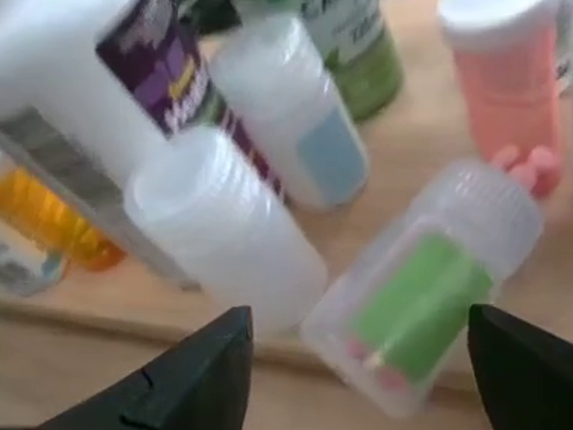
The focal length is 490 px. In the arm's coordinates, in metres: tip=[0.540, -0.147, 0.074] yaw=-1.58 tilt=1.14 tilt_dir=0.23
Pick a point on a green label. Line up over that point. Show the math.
Green label: pixel (424, 309)
Going straight down, the gripper lands at: (454, 428)
Error right in the picture ≈ 0.011 m (measured parallel to the ground, though from here the point appears left of the landing spot)
Error up in the picture ≈ 0.003 m
Picture right, in the arm's axes = (cos(yaw), sin(yaw)) = (cos(-1.58), sin(-1.58)) = (-0.009, -1.000)
Picture up, in the arm's axes = (-sin(yaw), cos(yaw)) = (1.000, -0.009)
Move = error right * picture right + error up * picture up = 0.011 * (-0.009, -1.000) + 0.003 * (1.000, -0.009) = (0.003, -0.011) m
New position = tip + move = (0.540, -0.147) + (0.003, -0.011) = (0.543, -0.158) m
Length of the move = sqrt(0.003^2 + (-0.011)^2) = 0.011 m
Lined up to begin with (within 0.02 m)? 0.011 < 0.02, so yes
